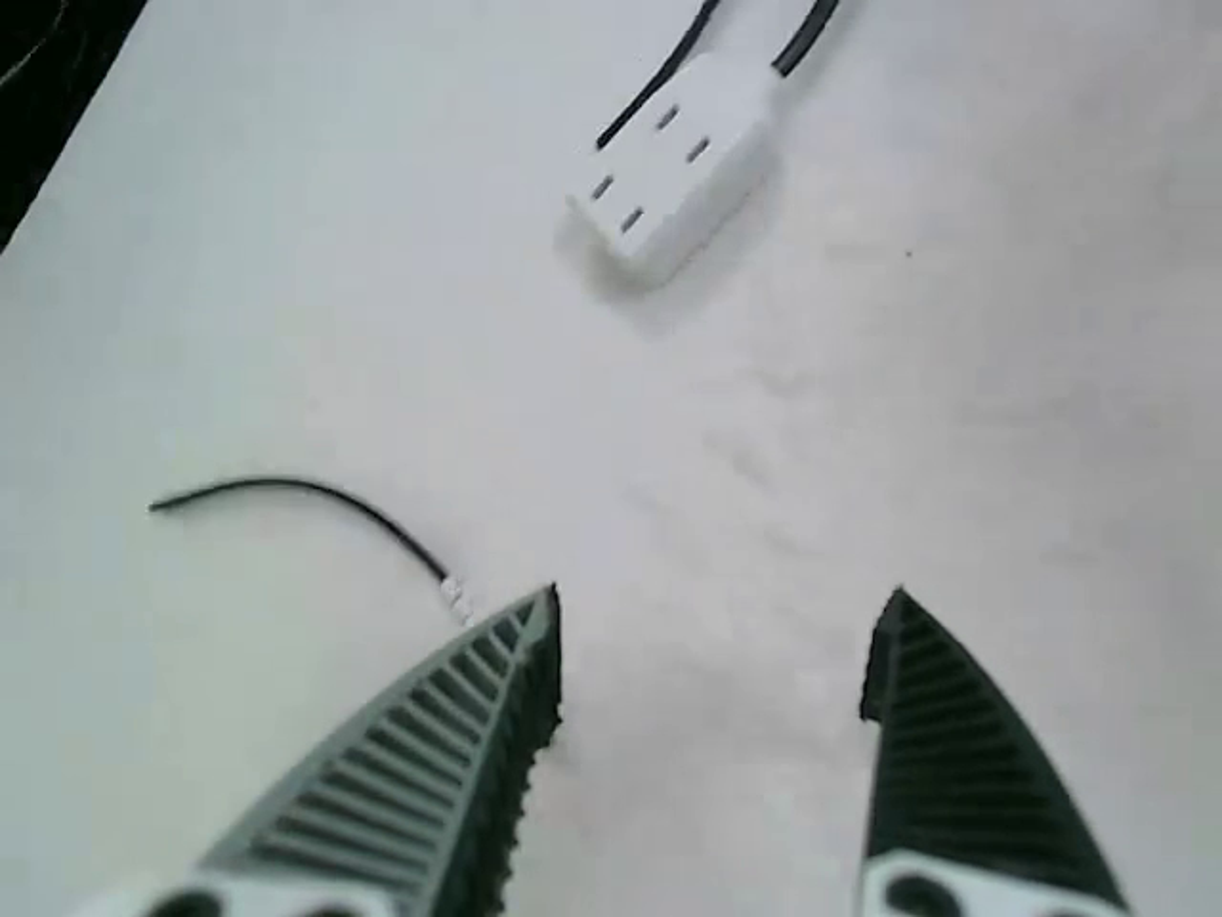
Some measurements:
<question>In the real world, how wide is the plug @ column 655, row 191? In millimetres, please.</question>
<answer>Around 33 millimetres, I'd say.</answer>
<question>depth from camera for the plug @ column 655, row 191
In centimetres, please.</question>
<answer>Roughly 21 centimetres from the viewpoint.</answer>
